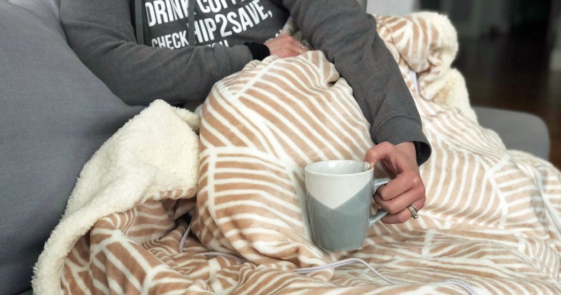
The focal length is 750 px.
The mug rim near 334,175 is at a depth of 858 millimeters.
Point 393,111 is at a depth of 1047 millimeters.
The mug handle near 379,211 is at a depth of 953 millimeters.
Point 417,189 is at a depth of 957 millimeters.
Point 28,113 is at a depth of 885 millimeters.
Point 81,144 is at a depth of 950 millimeters.
